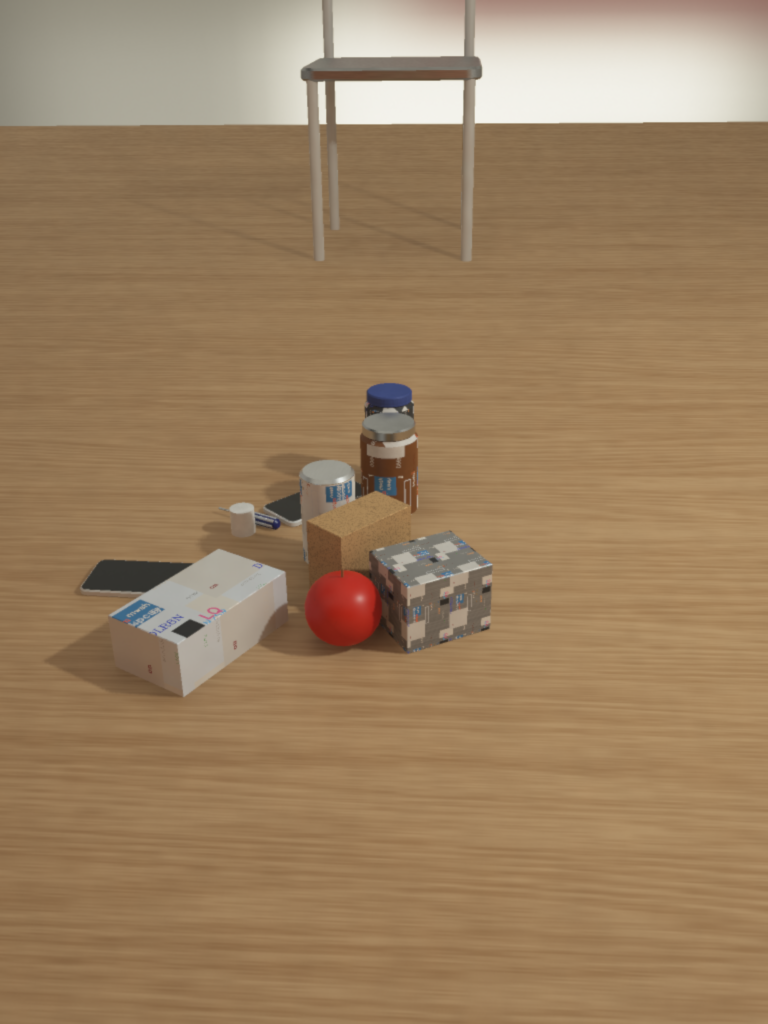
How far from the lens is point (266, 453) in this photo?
1601mm

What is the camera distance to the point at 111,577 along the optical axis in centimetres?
125.5

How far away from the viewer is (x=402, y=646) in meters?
1.125

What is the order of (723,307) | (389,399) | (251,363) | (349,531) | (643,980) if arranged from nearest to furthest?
(643,980), (349,531), (389,399), (251,363), (723,307)

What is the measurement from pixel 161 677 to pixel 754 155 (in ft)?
12.918

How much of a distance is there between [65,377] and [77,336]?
0.256m

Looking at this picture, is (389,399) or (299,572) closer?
(299,572)

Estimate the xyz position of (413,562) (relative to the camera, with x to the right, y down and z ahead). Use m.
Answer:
(0.032, 0.054, 1.127)

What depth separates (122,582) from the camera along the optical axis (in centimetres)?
124.4

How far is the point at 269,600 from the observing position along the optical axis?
113.8 cm

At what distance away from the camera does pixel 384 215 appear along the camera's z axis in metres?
3.230

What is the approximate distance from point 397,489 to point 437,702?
1.296ft

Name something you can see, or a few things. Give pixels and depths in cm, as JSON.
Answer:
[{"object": "cylinder", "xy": [242, 519], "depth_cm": 134.8}]

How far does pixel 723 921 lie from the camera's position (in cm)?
79.6

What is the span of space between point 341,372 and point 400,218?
4.633 ft

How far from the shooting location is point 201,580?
113.5 centimetres

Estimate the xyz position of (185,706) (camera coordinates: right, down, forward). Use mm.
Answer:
(-197, 193, 1042)

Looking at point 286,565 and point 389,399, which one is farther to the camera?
point 389,399
